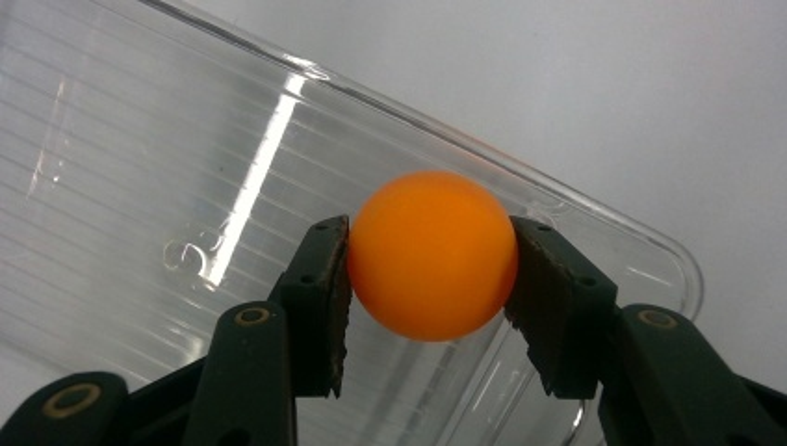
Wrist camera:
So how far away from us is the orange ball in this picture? About 79 mm from the camera.
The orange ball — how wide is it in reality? Probably around 36 mm.
